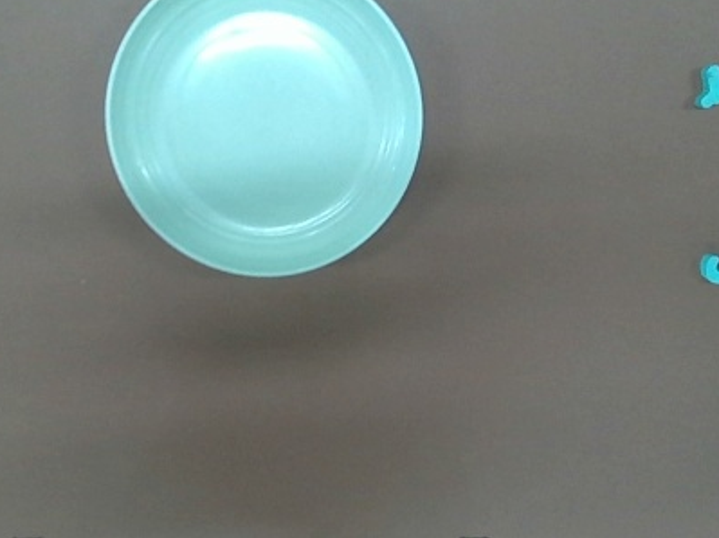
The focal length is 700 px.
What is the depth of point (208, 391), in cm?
51.8
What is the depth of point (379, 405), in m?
0.525
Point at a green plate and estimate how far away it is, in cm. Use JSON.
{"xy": [265, 114], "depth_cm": 45.1}
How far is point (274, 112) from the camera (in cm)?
45.0
